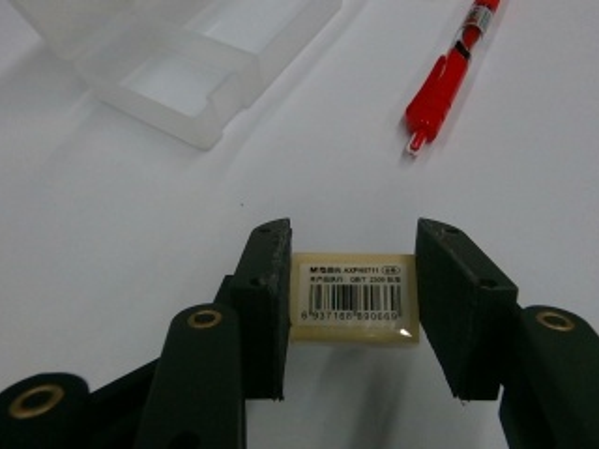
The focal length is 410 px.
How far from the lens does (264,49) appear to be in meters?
0.18

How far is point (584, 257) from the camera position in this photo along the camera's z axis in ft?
0.45

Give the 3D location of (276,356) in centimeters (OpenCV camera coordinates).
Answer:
(-0.4, 2.5, 7.7)

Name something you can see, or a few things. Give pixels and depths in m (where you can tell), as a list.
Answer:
- cream eraser (354, 302): 0.088 m
- clear plastic case (175, 57)
- red pen (442, 88): 0.167 m

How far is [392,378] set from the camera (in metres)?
0.12

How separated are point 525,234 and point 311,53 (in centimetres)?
13.0

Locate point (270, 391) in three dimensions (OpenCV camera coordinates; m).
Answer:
(-0.005, 0.032, 0.078)

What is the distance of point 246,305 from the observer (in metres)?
0.07

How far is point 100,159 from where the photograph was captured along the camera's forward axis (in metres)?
0.18

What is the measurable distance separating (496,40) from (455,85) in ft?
0.16

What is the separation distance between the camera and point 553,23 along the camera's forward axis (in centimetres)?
19.5

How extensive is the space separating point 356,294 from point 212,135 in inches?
4.36

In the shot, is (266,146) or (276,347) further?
(266,146)

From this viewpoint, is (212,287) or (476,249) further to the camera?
(212,287)

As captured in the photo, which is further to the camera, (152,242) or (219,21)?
(219,21)

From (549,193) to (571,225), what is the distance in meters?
0.01

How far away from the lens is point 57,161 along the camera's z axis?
183 millimetres

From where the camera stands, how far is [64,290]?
0.15 metres
